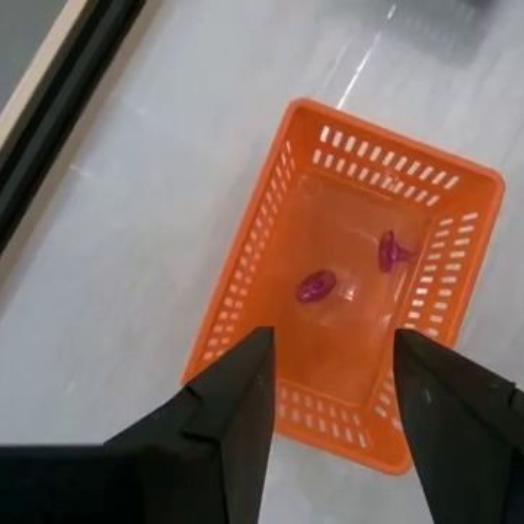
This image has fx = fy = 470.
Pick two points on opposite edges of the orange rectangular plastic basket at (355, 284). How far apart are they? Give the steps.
Actual size ~ 15.1 cm
Opposite edges: (290, 437), (400, 136)
Size in pixels = sqrt((400 - 290)**2 + (437 - 136)**2) = 320 px
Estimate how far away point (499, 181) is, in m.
0.227
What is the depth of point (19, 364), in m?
0.268
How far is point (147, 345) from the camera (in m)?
0.272
